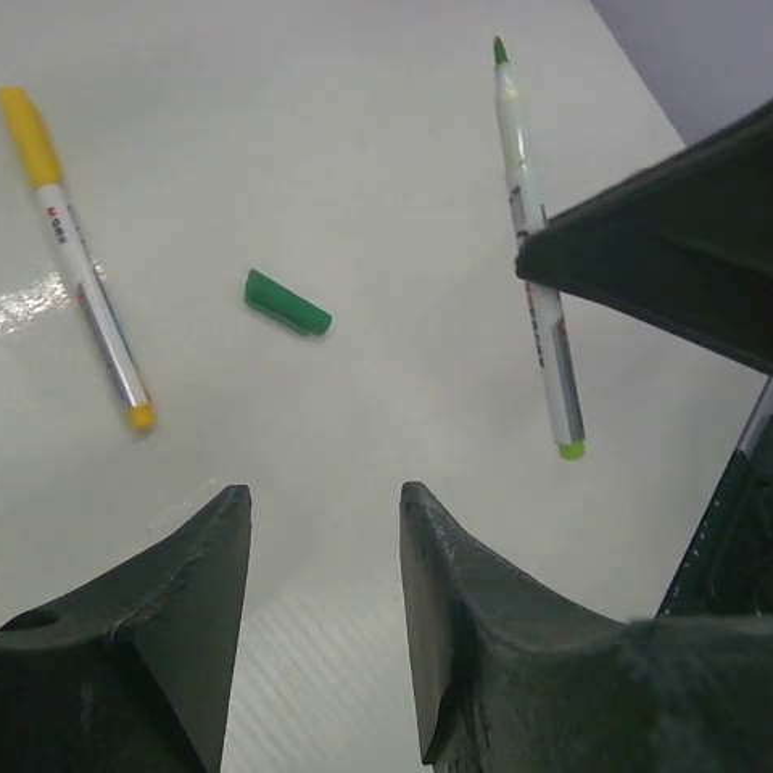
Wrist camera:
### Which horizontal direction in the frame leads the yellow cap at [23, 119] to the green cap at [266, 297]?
right

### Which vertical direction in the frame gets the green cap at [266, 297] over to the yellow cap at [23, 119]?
up

